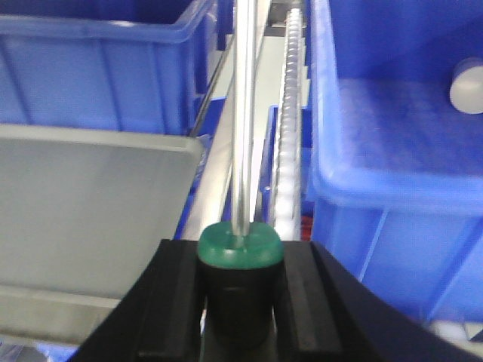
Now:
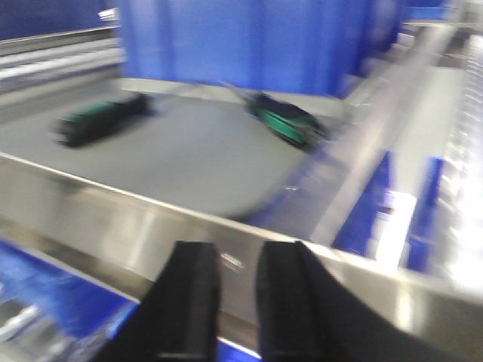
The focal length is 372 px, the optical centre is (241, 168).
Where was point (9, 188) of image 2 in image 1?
out of view
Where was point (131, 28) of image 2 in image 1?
out of view
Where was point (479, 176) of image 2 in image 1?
[283, 207]
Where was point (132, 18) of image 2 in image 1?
out of view
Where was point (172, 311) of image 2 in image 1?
on the gripper
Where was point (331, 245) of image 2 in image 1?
hidden
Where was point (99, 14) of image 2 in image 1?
out of view
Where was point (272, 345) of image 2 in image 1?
on the gripper
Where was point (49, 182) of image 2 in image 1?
out of view
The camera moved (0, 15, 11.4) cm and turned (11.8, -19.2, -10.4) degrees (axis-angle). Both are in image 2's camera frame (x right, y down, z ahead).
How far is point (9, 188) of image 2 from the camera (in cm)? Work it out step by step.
Match in image 1: out of view, so can't triangulate
Depth by eye ≈ 29.0 cm
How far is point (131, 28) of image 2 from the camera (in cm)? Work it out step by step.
Match in image 1: out of view, so can't triangulate
Depth by eye ≈ 51.3 cm
